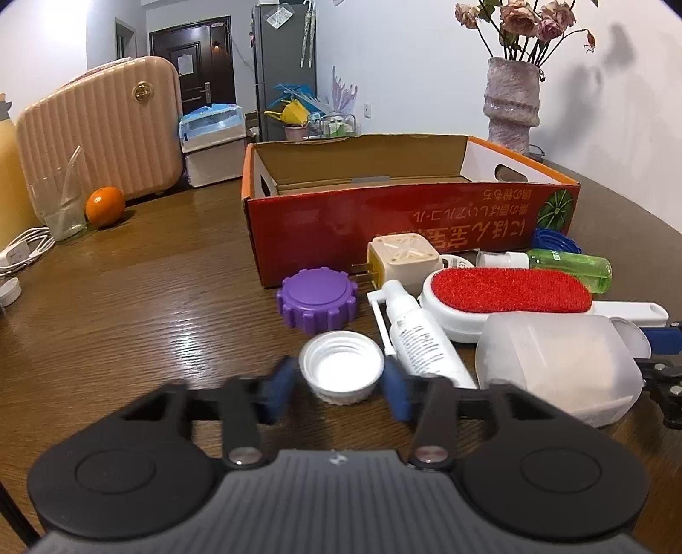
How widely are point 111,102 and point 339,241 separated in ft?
1.397

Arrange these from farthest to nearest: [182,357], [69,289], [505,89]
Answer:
[505,89]
[69,289]
[182,357]

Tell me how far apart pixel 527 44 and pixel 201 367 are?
79.1 cm

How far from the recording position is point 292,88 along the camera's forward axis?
2.297 m

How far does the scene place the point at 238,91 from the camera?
372.9 centimetres

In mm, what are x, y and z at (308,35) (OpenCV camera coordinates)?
(-288, -2288, 2256)

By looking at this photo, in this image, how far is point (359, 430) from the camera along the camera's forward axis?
0.141 m

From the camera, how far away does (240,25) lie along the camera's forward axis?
3.154 m

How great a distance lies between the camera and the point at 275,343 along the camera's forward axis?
190mm

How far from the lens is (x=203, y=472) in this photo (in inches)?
2.01

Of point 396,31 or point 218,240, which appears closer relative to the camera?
point 218,240

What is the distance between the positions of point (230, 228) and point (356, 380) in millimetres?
240

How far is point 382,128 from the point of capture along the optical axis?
163.1 centimetres

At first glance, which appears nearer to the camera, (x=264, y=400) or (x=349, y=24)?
(x=264, y=400)

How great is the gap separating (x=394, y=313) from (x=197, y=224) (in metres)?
0.268

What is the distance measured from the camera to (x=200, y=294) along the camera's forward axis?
0.231 m

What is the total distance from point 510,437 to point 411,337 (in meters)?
0.096

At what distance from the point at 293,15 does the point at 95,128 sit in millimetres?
2839

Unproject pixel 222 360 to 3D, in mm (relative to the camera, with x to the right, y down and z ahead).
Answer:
(-70, 45, 178)

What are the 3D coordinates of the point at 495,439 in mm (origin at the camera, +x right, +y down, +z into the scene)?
(37, 36, 62)

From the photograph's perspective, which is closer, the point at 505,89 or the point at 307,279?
the point at 307,279

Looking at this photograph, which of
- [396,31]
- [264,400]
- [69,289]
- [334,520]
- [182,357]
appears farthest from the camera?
[396,31]

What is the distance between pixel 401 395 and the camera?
0.106 m
